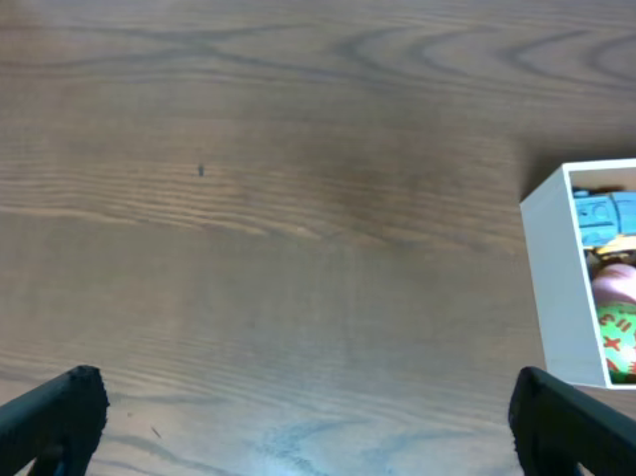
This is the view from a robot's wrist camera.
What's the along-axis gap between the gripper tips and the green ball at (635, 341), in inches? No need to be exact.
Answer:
8
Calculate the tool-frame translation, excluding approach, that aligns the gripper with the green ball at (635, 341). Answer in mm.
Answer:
261 to the right; 146 down
